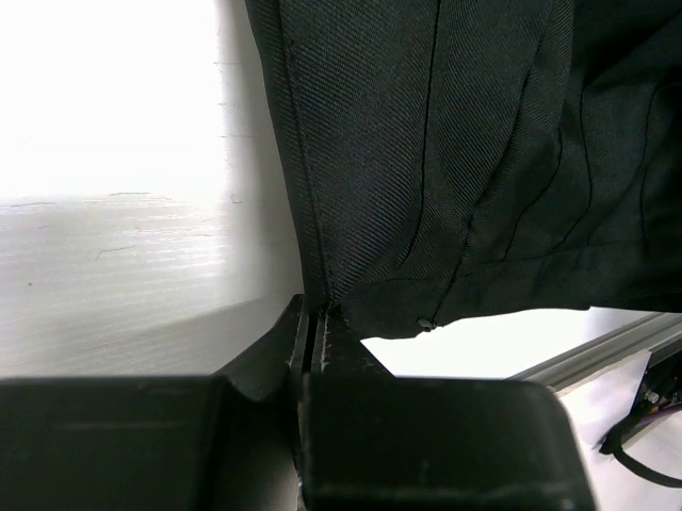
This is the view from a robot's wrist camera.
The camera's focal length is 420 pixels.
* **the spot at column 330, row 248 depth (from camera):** 15.1 cm
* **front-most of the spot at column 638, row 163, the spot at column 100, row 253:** the spot at column 100, row 253
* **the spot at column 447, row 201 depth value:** 18.1 cm
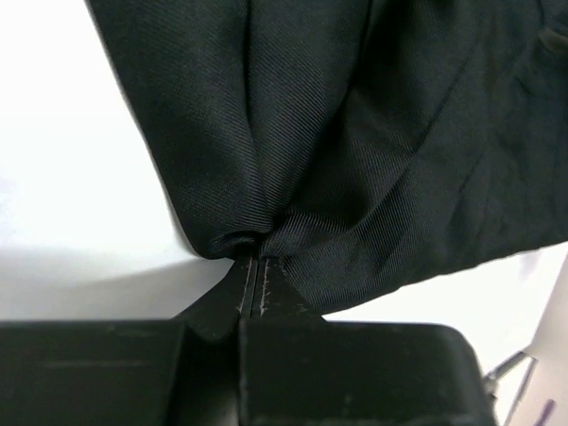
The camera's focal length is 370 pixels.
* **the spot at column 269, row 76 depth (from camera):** 12.4 cm
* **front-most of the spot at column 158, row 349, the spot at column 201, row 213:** the spot at column 158, row 349
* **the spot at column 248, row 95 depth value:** 12.4 cm
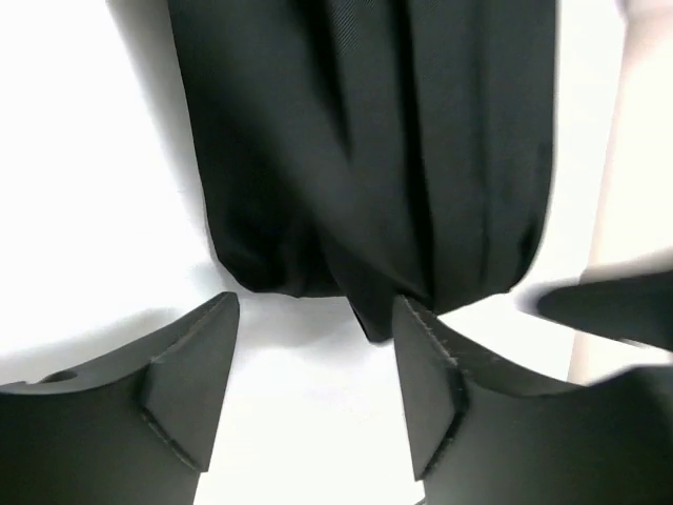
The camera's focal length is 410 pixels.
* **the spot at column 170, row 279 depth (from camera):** 18.1 cm
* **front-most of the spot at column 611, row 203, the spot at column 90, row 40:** the spot at column 90, row 40
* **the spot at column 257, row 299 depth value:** 21.7 cm
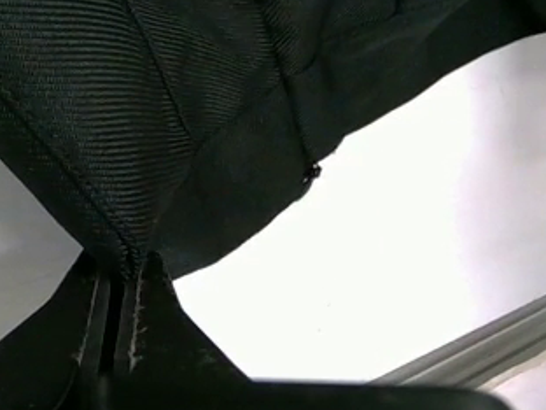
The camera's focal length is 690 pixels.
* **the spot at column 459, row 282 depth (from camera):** 31.7 cm
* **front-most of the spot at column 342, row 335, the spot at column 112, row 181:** the spot at column 112, row 181
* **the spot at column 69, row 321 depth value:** 9.7 cm
